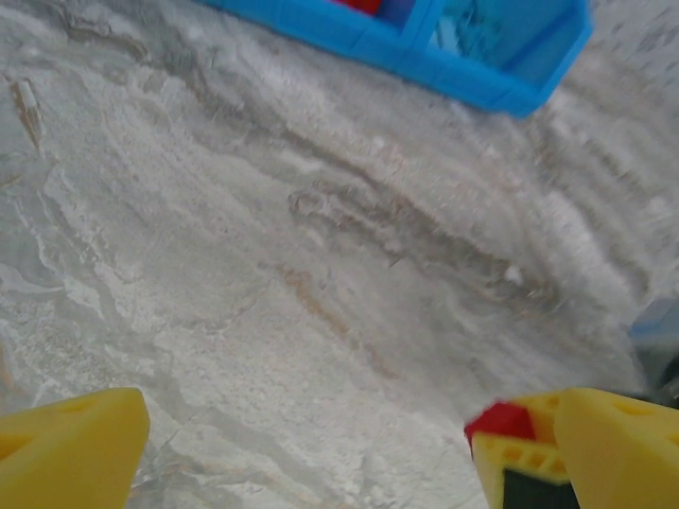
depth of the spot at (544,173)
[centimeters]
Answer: 45.9
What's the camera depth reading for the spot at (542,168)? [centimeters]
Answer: 46.0
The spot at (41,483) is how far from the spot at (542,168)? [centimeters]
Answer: 49.6
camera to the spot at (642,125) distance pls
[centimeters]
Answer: 57.2
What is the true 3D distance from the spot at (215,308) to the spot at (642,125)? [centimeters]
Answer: 61.8
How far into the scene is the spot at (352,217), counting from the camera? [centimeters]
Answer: 34.5
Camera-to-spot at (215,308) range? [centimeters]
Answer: 28.2
